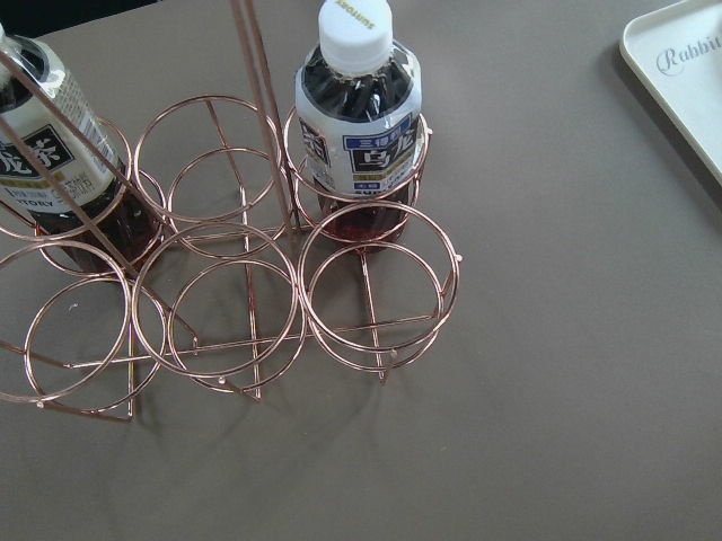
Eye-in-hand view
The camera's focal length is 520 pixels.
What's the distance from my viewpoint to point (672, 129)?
roughly 0.452m
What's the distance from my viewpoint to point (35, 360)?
roughly 0.378m
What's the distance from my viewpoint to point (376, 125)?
roughly 0.242m
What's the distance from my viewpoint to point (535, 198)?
roughly 0.427m
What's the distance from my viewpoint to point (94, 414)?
roughly 0.350m
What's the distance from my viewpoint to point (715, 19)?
roughly 0.492m
